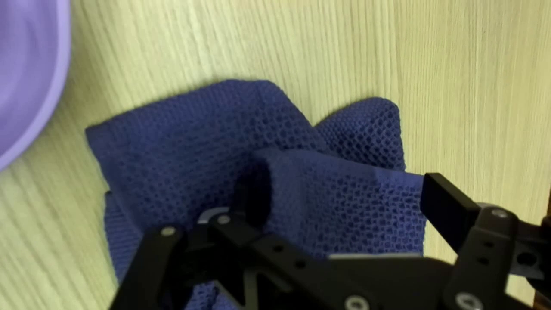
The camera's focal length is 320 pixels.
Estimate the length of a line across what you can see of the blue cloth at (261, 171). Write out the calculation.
True span ~ 16.8 cm
Endpoints: (109, 186), (403, 159)
Span in pixels = sqrt((403 - 109)**2 + (186 - 159)**2) = 295 px
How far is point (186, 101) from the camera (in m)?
0.152
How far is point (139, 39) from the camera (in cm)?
14.3
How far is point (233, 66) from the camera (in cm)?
16.6
